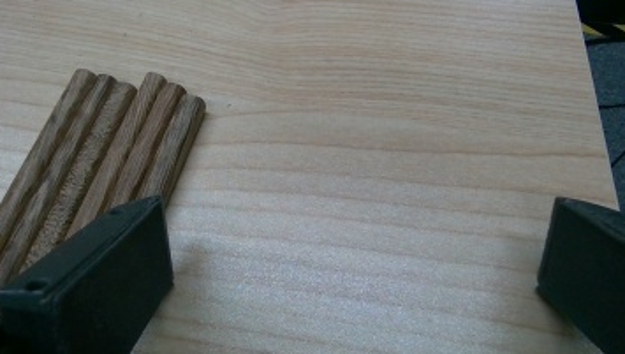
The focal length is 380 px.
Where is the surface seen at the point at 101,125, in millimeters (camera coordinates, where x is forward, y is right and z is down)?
(111, -61, -15)

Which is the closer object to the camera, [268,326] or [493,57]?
[268,326]

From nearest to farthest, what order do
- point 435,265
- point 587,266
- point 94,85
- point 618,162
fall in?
point 587,266 → point 435,265 → point 94,85 → point 618,162

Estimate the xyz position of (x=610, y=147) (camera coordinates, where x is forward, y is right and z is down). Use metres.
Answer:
(0.797, 0.633, -0.064)

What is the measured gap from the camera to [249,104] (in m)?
0.12

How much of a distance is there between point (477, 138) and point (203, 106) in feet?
0.27

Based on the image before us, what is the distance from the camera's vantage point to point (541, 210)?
0.339ft

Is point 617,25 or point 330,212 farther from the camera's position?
point 617,25

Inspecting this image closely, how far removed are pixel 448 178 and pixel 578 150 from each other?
0.04 metres

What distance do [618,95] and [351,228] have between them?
104.2 centimetres

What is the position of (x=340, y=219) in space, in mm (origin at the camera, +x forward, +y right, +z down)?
(103, 8, 11)

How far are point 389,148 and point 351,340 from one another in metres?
0.06

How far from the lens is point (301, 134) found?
116 millimetres

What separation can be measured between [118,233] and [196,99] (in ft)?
0.18

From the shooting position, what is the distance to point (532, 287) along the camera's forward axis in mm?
94

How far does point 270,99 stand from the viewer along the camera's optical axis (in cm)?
12.3

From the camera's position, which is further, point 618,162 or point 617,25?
point 617,25

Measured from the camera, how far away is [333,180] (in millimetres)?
109

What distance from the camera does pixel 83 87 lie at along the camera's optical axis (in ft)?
0.39

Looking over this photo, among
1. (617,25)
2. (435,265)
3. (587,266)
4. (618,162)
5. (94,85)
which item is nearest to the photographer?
(587,266)

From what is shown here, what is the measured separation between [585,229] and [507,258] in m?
0.03

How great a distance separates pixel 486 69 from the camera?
127mm

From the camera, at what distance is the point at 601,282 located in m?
0.07
